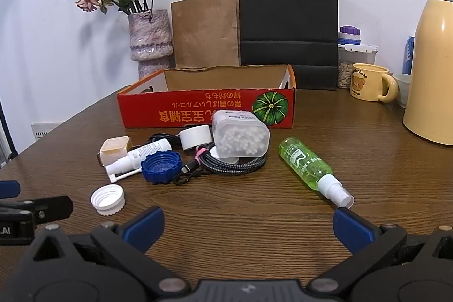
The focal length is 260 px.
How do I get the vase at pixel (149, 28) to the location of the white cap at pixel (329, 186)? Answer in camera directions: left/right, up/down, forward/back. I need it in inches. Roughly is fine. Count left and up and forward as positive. -14, -15, -15
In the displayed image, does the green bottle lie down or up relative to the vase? down
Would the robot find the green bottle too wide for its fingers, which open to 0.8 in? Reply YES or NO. YES
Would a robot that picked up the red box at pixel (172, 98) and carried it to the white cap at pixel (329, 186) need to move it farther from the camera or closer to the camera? closer
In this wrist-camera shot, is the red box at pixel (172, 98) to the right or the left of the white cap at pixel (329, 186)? left
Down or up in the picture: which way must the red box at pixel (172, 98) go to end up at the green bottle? down
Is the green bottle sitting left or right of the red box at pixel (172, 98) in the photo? right
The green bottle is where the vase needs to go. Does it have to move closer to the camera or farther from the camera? closer
